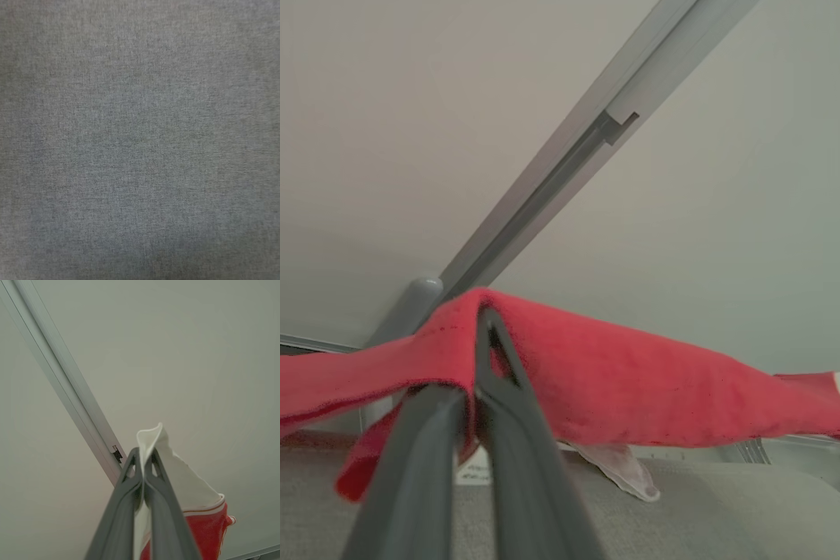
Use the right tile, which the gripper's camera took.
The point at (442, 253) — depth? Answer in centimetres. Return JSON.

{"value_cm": 45.8}

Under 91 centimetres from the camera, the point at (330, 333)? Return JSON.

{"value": true}

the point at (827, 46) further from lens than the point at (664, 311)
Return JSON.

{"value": false}

